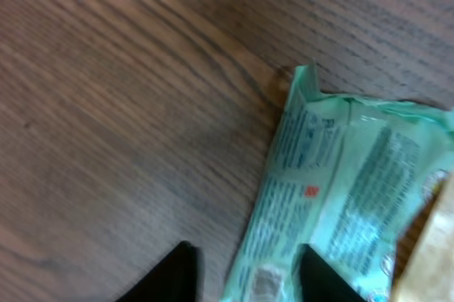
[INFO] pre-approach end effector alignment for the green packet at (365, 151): right by 5 centimeters, then up by 2 centimeters
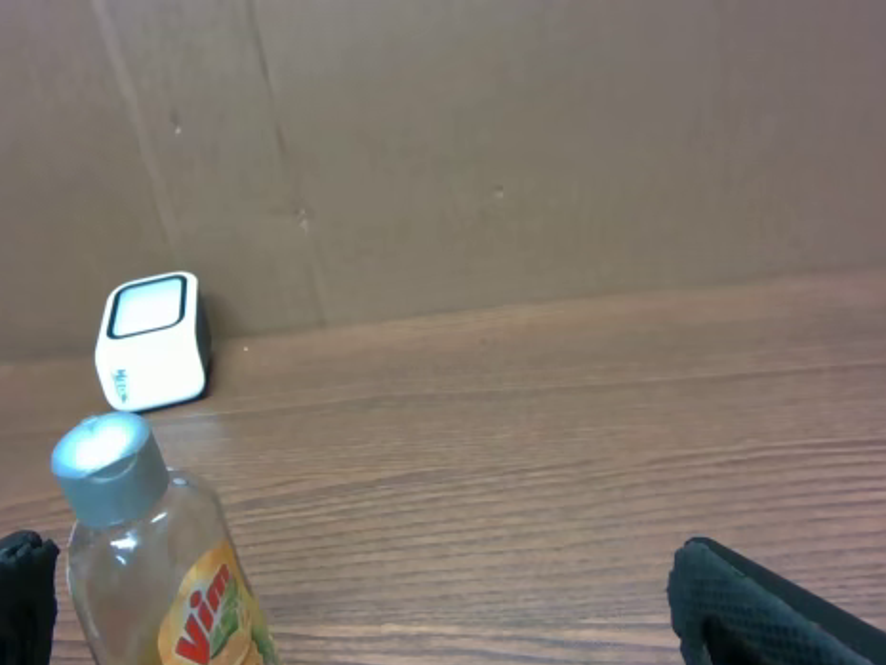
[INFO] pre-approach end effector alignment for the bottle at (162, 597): left by 7 centimeters, then down by 9 centimeters
